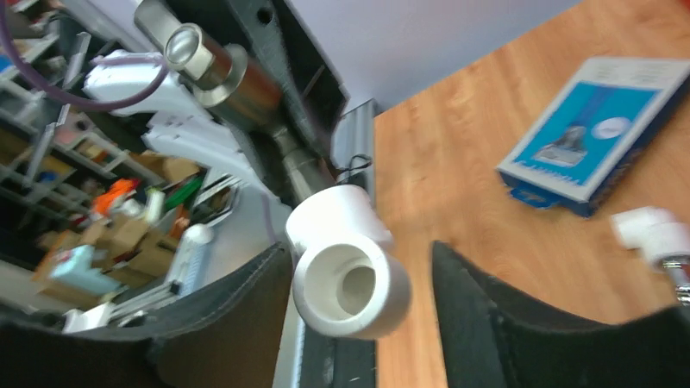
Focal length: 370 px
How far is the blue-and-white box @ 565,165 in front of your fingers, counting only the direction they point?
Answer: roughly 20.4 cm
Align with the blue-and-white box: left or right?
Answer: right
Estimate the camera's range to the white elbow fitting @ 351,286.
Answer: roughly 14.3 cm
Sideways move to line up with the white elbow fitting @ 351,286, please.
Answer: right: 0.2 cm
